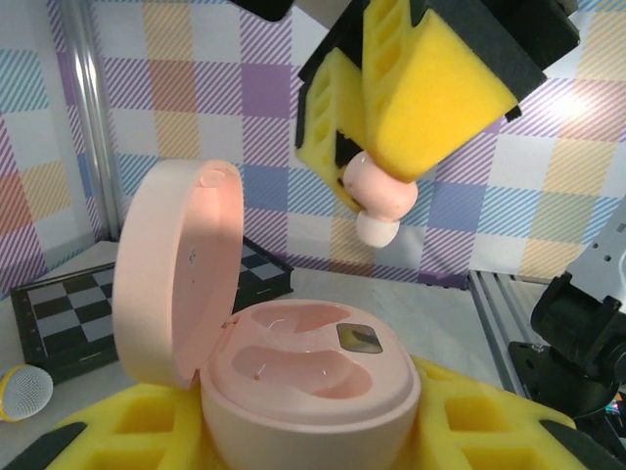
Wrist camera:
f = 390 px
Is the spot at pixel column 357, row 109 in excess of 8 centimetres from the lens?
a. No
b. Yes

b

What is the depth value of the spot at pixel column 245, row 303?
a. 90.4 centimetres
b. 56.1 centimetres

b

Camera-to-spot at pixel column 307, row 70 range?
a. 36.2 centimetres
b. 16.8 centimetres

b

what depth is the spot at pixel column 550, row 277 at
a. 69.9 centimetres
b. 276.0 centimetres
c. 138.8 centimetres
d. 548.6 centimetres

a

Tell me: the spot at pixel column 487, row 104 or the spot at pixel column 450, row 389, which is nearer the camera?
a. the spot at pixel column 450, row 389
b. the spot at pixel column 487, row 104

a

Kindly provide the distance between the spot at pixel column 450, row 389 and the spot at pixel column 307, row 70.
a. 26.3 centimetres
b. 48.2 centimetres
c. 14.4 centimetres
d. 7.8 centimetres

c

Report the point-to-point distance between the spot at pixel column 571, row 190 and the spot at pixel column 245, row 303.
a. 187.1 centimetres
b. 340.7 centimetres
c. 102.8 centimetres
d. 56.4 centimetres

d

